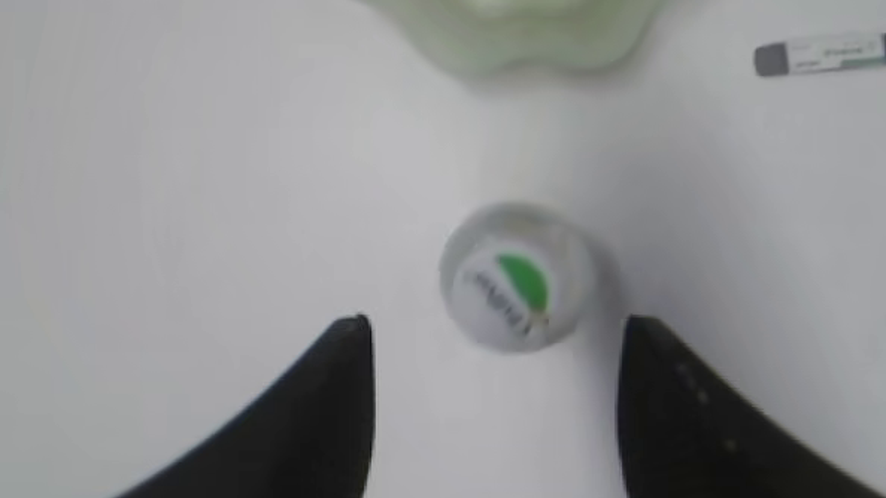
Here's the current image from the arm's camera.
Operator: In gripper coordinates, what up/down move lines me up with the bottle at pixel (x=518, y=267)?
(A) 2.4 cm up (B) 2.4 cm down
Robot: B
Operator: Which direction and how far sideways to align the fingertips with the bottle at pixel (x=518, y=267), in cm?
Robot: 0.8 cm to the right.
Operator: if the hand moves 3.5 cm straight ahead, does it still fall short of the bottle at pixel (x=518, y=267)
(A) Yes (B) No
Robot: A
